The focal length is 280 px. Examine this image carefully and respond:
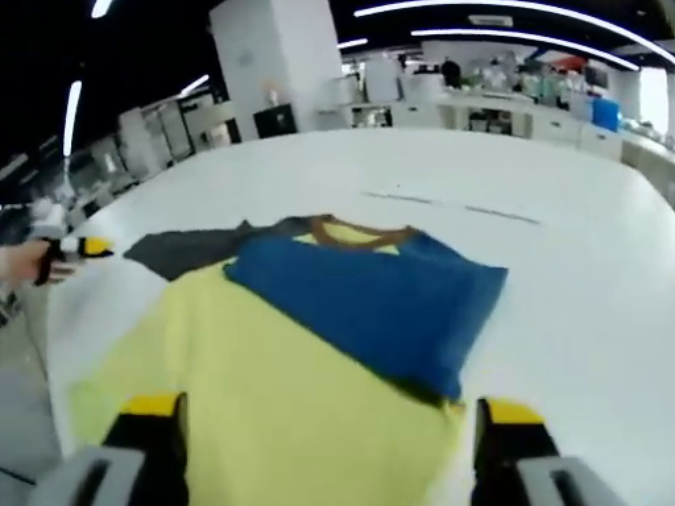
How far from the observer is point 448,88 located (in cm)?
396.6

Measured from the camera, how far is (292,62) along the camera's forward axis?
7.396ft

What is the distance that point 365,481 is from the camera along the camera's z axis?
121 mm

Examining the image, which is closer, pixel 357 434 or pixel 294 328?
pixel 357 434

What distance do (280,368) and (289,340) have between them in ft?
0.094

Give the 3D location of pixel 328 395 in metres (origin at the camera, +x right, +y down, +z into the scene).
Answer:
(-0.005, 0.100, 0.176)

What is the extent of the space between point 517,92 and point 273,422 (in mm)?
6065

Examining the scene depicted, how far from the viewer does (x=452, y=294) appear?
22.5 cm

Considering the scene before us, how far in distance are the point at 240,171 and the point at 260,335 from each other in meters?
0.690

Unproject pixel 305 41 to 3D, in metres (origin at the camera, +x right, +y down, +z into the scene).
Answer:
(-0.313, -2.252, 2.296)

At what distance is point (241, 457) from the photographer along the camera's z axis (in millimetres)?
140

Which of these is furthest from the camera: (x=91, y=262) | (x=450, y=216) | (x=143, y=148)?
(x=143, y=148)

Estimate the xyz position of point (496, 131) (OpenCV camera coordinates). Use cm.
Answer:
(270.8, -210.8, 384.5)

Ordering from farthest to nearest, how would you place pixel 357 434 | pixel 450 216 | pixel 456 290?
pixel 450 216
pixel 456 290
pixel 357 434

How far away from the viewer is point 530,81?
354.0 centimetres

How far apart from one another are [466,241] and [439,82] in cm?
242.9

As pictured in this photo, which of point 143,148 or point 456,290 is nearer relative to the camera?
point 456,290

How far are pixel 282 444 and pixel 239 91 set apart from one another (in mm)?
3348

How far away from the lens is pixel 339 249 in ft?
1.050

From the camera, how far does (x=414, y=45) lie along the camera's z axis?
4651 mm

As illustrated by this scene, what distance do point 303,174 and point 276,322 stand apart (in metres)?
0.457

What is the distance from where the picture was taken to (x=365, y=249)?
1.029ft
